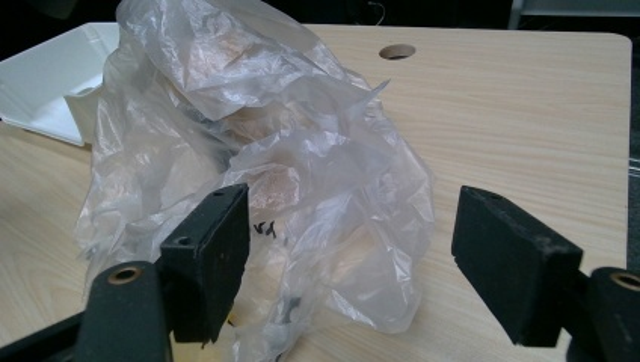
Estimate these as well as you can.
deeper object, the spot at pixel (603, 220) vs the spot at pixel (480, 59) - the spot at pixel (480, 59)
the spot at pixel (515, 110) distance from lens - 31.3 cm
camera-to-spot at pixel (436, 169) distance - 27.8 cm
